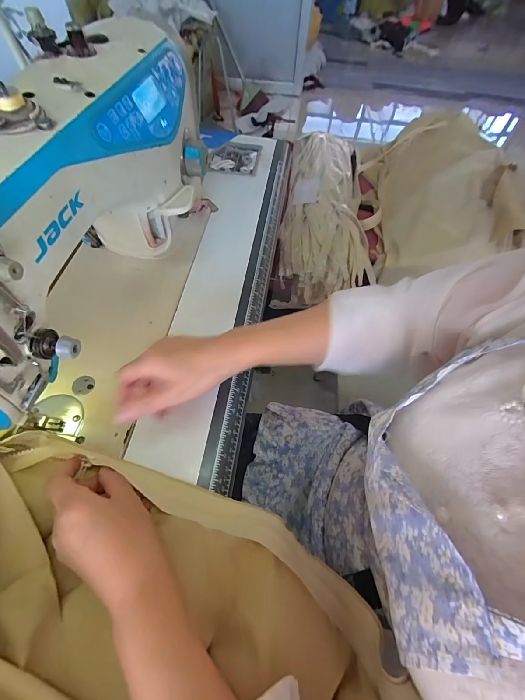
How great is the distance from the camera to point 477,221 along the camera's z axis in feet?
2.552

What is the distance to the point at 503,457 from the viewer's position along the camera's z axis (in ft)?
0.660

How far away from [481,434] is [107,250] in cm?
51.7

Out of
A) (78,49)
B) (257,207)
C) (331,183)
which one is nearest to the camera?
(78,49)

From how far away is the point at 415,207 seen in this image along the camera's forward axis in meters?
0.825

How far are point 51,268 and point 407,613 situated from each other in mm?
354

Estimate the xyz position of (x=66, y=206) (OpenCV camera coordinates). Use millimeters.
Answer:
(-162, -118, 260)

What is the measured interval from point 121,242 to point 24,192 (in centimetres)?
24.3

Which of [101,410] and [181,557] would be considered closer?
[181,557]

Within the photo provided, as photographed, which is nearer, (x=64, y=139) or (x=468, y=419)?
(x=468, y=419)

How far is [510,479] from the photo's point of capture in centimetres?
19.3

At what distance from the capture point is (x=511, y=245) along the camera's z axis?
0.745 meters

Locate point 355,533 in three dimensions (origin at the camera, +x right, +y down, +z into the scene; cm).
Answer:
(10.2, 20.2, 34.7)

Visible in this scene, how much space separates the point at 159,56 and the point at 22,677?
55.0cm

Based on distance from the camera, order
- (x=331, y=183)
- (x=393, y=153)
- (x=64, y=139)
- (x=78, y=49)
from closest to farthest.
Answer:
(x=64, y=139)
(x=78, y=49)
(x=331, y=183)
(x=393, y=153)

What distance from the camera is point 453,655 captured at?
0.171 meters

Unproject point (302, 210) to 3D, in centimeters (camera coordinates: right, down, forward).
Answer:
(10.1, -35.6, 80.4)

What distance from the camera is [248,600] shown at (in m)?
0.259

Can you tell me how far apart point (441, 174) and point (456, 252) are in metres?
0.243

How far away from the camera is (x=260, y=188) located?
58.8cm

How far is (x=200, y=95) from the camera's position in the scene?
204.6 cm

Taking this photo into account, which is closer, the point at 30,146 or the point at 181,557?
the point at 30,146

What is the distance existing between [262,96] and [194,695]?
291.0 centimetres
